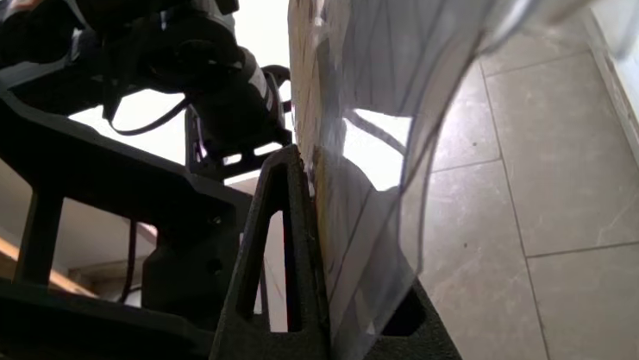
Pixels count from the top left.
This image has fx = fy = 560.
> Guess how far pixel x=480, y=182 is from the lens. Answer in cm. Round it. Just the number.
151
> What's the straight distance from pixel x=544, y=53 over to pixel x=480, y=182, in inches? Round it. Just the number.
18
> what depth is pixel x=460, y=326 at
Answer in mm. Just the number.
1323
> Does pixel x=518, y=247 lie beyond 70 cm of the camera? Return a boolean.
True
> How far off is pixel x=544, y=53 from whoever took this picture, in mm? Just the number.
1654
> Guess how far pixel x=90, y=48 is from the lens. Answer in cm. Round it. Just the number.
50
